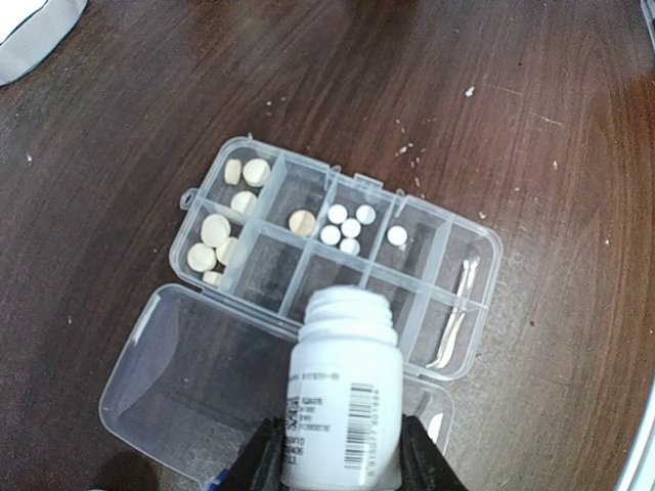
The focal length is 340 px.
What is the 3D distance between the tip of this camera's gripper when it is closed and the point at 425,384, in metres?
0.051

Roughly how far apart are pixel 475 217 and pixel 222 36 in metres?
0.181

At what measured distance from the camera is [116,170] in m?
0.153

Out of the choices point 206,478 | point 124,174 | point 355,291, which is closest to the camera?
point 355,291

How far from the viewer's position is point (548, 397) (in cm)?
13.8

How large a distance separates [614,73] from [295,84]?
260mm

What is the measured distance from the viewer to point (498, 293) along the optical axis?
0.488ft

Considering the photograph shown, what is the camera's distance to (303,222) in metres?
0.146

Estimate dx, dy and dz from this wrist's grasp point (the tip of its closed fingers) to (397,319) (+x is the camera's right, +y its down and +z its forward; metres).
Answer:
(0.024, -0.026, 0.048)

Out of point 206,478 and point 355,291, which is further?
point 206,478

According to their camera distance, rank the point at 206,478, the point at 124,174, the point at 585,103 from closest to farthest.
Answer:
1. the point at 206,478
2. the point at 124,174
3. the point at 585,103

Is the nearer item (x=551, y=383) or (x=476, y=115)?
(x=551, y=383)

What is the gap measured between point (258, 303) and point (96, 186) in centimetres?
11.1

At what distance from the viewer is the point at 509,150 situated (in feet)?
0.545

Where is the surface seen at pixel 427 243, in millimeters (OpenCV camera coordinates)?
(39, -5, 146)

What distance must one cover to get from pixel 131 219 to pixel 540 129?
230 mm

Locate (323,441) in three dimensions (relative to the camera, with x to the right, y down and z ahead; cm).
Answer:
(-0.3, 4.3, 7.3)

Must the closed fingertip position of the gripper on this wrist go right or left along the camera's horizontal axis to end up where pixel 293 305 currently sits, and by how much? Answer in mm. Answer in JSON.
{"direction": "left", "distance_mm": 19}

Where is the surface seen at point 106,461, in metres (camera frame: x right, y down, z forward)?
(-0.112, 0.100, 0.121)

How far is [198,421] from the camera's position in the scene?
129 millimetres

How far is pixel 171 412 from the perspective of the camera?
0.129 meters

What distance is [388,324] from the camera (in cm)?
9.7

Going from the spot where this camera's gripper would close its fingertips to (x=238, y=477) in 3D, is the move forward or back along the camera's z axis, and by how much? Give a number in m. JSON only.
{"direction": "back", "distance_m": 0.031}

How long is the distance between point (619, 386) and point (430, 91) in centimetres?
19.9

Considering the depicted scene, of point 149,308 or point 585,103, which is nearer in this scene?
point 149,308

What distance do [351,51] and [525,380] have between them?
19.7cm

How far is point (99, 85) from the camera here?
0.541 ft
